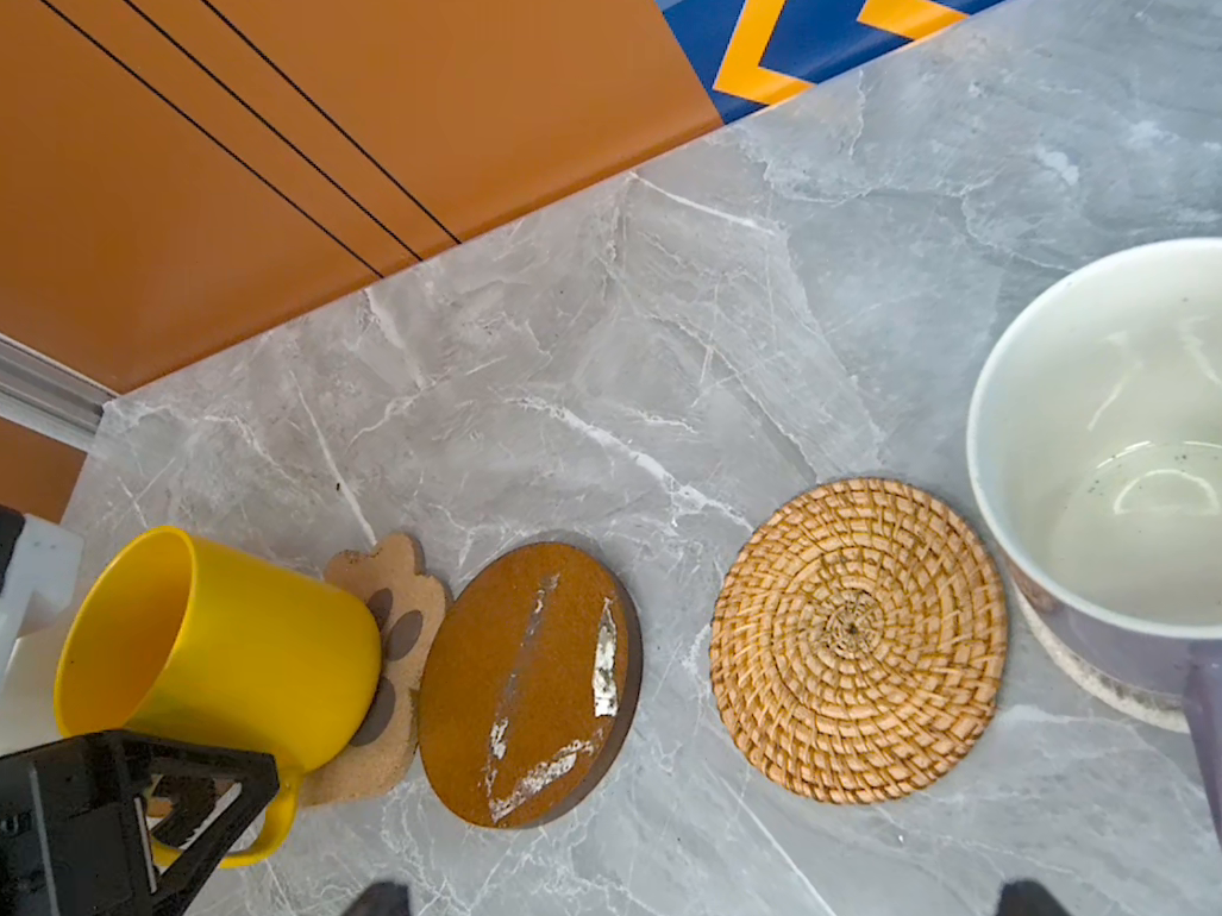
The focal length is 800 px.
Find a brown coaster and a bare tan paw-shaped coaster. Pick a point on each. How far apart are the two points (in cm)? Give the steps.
Brown coaster: pixel (864, 623), depth ~ 27.7 cm
Bare tan paw-shaped coaster: pixel (388, 579), depth ~ 40.0 cm
Offset across the image ~ 21.4 cm
Depth offset = 40.0 - 27.7 = 12.3 cm
Total distance = sqrt(offset across the image**2 + depth offset**2) = sqrt(21.4**2 + 12.3**2) = 24.7 cm
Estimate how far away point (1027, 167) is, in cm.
32.7
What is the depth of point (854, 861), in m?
0.252
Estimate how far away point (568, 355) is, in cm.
41.5
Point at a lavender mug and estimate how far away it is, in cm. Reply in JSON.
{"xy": [1205, 435], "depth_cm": 23.2}
